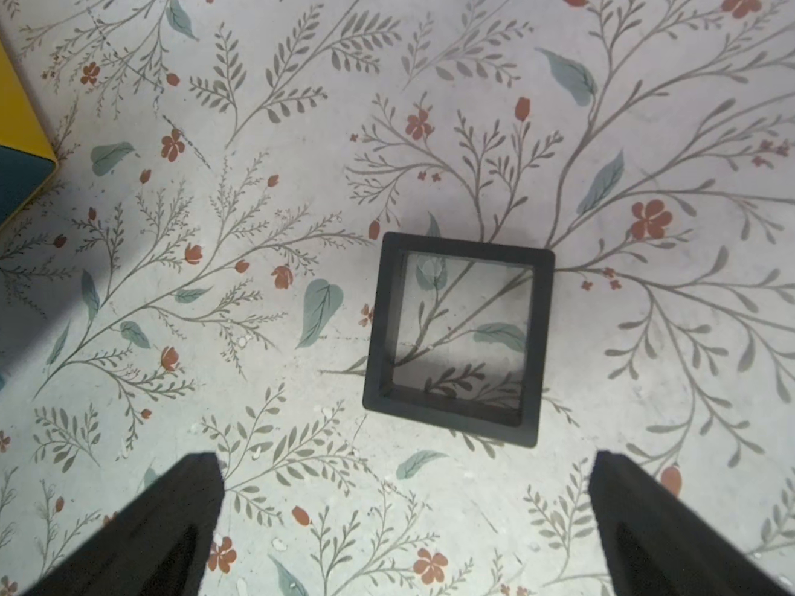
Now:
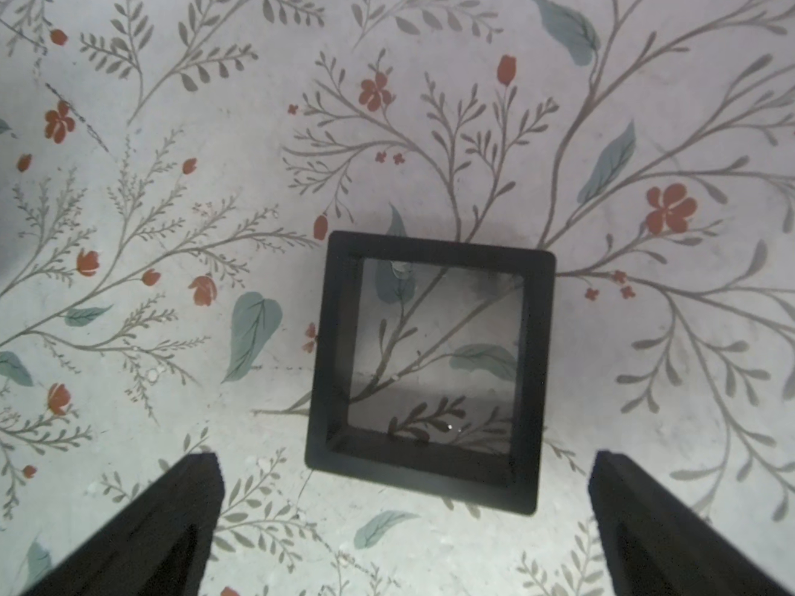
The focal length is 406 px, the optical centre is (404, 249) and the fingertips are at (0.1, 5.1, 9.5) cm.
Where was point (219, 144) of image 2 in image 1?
[296, 164]
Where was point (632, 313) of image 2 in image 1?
[618, 300]
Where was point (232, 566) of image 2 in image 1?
[301, 490]
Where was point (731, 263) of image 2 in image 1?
[698, 263]
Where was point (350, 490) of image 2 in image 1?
[394, 434]
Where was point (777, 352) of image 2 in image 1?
[735, 334]
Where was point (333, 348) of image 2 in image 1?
[385, 322]
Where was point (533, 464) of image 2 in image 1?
[536, 412]
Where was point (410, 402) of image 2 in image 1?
[441, 367]
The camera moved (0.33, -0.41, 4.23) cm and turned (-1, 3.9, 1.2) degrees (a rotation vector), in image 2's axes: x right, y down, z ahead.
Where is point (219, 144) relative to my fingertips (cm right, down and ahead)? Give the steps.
In image 1: (296, 164)
Lens distortion: small
With the camera's turn undone = (296, 164) rotated by (1, -3.9, -1.2) degrees = (263, 157)
Shift in x = 263 − 219 = 44 px
Pixels from centre = 263 − 404 = -141 px
Depth = (focal length × move right − pixels from centre × move ahead) / shift = (406 × 0.33 − (-141) × 4.23) / 44 = (133.98 − (-596.43)) / 44 = 730.41 / 44 = 16.6 cm
Right of the camera ≈ -7.6 cm
Down from the camera ≈ -4.0 cm
From the fingertips = (right, down, depth) − fingertips = (-7.6, -4.0, 16.6) − (0.1, 5.1, 9.5) = (-7.7, -9.1, 7.1) cm
Between the fingers? no
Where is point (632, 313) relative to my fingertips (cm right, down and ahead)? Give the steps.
In image 1: (618, 300)
Lens distortion: small
With the camera's turn undone = (618, 300) rotated by (1, -3.9, -1.2) degrees = (584, 287)
Shift in x = 584 − 632 = -48 px
Pixels from centre = 584 − 404 = 180 px
Depth = (focal length × move right − pixels from centre × move ahead) / shift = (406 × 0.33 − 180 × 4.23) / (-48) = (133.98 − 761.4) / (-48) = -627.42 / (-48) = 13.1 cm
Right of the camera ≈ 7.4 cm
Down from the camera ≈ 1.9 cm
From the fingertips = (right, down, depth) − fingertips = (7.4, 1.9, 13.1) − (0.1, 5.1, 9.5) = (7.3, -3.2, 3.6) cm
Between the fingers? no
